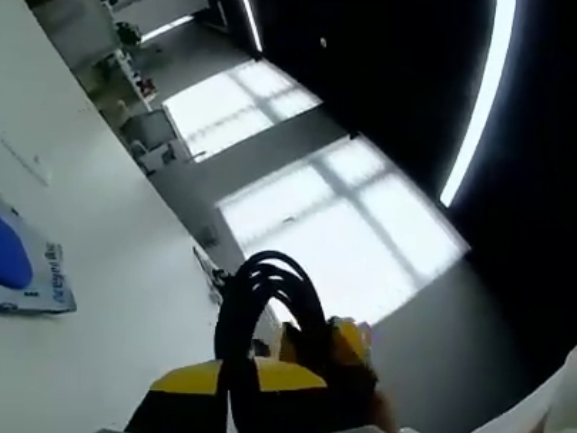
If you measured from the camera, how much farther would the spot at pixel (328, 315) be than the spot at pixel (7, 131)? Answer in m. 1.99 m
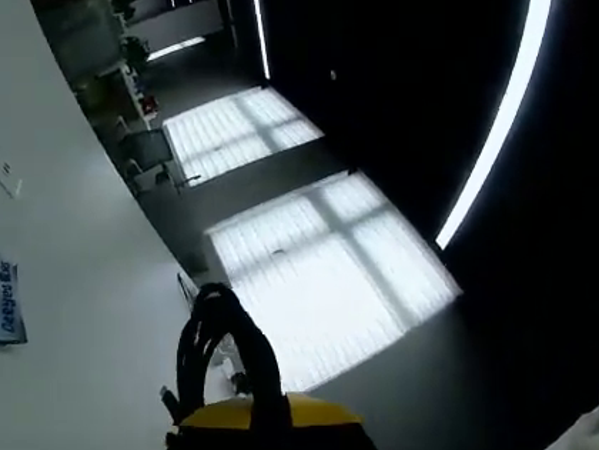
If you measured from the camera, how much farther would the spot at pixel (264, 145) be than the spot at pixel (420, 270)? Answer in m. 1.02 m
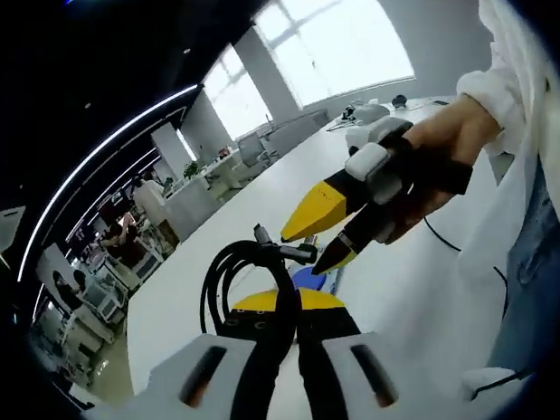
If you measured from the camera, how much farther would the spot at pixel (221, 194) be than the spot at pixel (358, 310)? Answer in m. 4.05 m
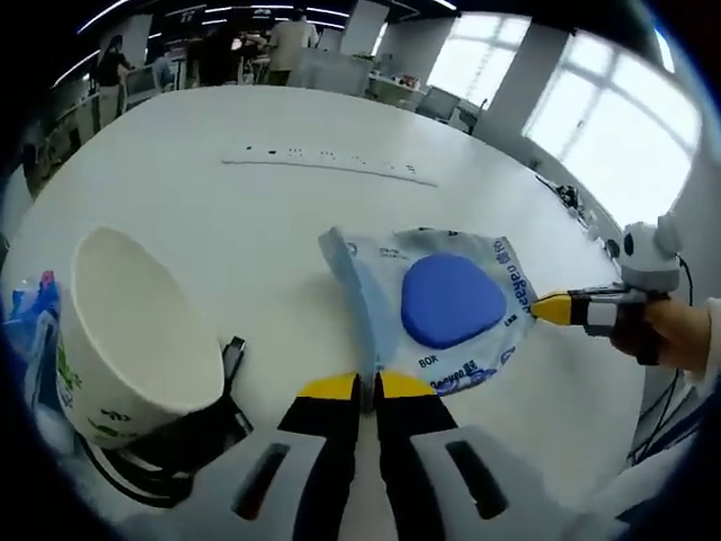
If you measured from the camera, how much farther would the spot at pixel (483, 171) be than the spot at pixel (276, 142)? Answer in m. 0.22 m
